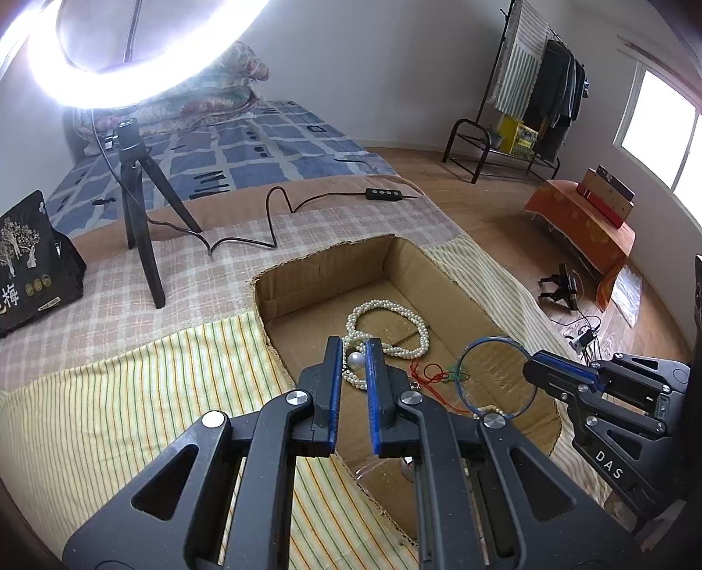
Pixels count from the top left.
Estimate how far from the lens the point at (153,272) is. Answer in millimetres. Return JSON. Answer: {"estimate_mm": 240}
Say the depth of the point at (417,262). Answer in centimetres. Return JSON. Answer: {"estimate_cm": 27.9}
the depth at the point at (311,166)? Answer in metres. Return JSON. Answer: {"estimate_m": 0.569}
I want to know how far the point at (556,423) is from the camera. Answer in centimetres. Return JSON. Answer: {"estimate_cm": 15.6}
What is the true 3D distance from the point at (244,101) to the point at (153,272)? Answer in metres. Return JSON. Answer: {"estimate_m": 0.846}
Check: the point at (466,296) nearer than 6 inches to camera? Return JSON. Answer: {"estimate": false}
